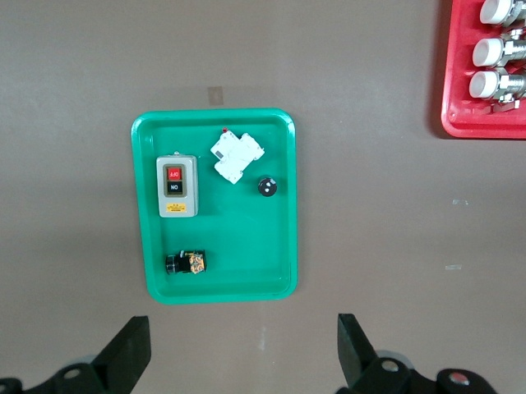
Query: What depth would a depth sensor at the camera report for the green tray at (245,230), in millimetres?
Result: approximately 570 mm
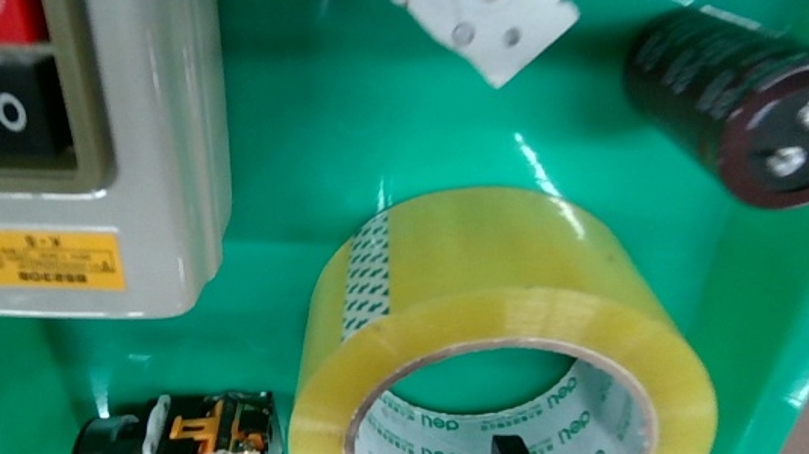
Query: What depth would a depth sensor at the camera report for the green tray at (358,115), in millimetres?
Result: approximately 158 mm
